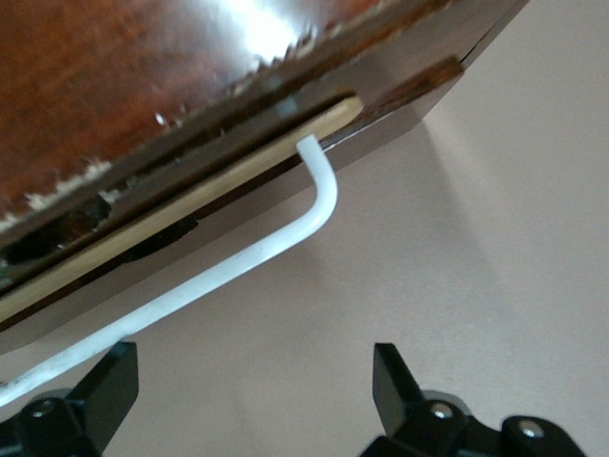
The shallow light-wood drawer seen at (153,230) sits 69 mm from the gripper's fingertips.
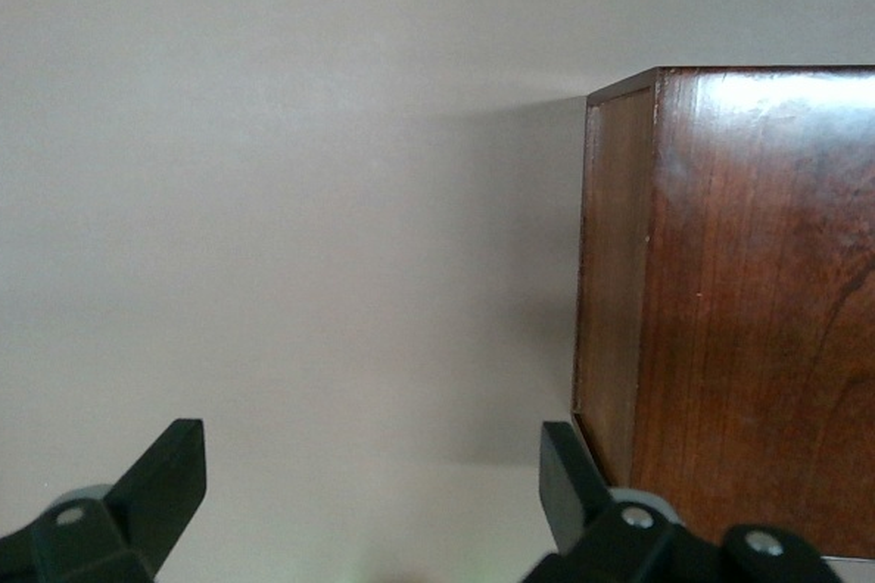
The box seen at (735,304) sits 321 mm from the gripper's fingertips.
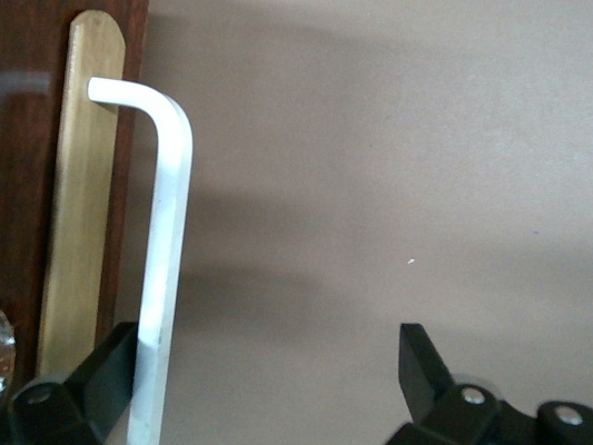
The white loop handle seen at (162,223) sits 67 mm from the gripper's fingertips.
